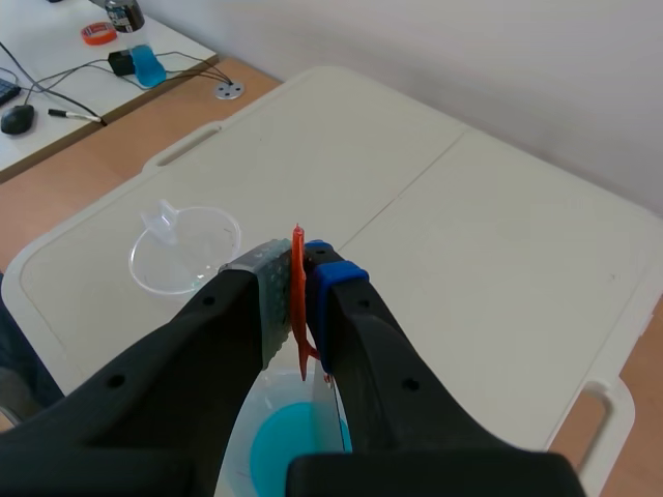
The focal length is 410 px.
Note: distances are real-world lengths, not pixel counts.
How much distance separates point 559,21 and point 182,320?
0.609 meters

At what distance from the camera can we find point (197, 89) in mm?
992

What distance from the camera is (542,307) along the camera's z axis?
0.391 meters

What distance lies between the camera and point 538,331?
1.237ft

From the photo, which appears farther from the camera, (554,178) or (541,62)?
(541,62)

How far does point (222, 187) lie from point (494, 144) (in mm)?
351

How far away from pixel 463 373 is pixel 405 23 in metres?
0.567

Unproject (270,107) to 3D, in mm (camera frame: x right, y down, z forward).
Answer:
(-96, -202, 588)

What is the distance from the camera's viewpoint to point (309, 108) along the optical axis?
1.913 ft

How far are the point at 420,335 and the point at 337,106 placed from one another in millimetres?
359

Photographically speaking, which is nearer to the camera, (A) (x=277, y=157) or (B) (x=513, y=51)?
(A) (x=277, y=157)

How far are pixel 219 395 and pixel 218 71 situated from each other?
3.594 ft

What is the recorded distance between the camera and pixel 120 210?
480mm

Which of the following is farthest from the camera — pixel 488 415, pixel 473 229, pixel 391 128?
pixel 391 128

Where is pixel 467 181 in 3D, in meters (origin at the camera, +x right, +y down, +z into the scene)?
(0.157, -0.078, 0.487)

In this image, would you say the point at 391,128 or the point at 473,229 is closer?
the point at 473,229

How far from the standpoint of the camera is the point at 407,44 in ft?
2.247

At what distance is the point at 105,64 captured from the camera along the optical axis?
1.050 metres

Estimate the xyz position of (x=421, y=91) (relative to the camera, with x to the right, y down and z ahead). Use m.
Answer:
(0.151, -0.279, 0.728)

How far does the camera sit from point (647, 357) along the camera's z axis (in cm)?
48.9

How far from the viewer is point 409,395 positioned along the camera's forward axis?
64mm

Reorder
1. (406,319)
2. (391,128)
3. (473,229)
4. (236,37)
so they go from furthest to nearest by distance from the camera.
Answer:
(236,37), (391,128), (473,229), (406,319)

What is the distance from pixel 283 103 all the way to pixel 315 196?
0.630 ft
